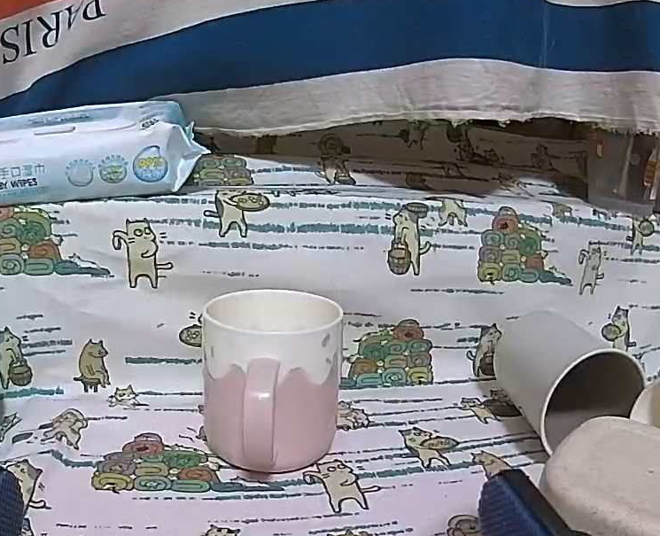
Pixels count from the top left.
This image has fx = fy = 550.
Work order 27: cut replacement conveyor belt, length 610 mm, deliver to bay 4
What's the camera depth reading for the spot seen at column 636, row 509? In metres, please.
0.12

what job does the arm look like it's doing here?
It seems to be approaching a mug, likely to pick it up.

how about the spot at column 295, row 169, is it farther than 0.3 m from the camera
yes

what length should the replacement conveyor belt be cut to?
610 mm

The spot at column 161, row 262 is how far from the camera? In metres, please.
0.37

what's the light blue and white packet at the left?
a pack of baby wipes

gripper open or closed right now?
open

